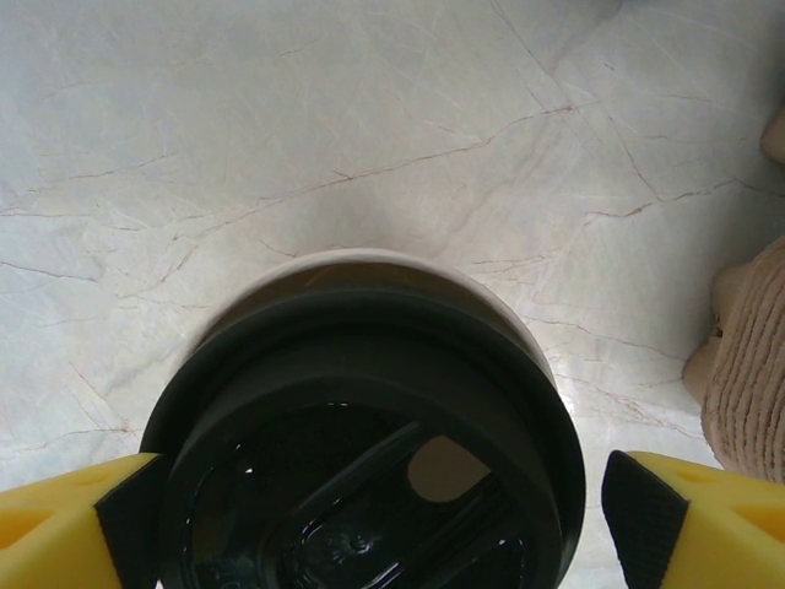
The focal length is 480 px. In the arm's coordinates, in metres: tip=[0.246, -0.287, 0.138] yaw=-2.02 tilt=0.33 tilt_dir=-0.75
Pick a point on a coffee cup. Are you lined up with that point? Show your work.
Coffee cup: pixel (368, 466)
Where the gripper would land: (389, 478)
Offset right in the image ≈ -0.005 m
Offset up in the image ≈ 0.008 m
Image right, in the arm's axes = (cos(yaw), sin(yaw)) = (cos(-2.02), sin(-2.02)) = (-0.434, -0.901)
Image up, in the arm's axes = (-sin(yaw), cos(yaw)) = (0.901, -0.434)
Move = offset right · image right + offset up · image up = -0.005 · (-0.434, -0.901) + 0.008 · (0.901, -0.434) = (0.009, 0.001) m
New position = tip + move = (0.246, -0.287) + (0.009, 0.001) = (0.255, -0.286) m
Distance to move = √(0.009² + 0.001²) = 0.009 m
Lined up (within 0.02 m)? 0.009 < 0.02, so yes
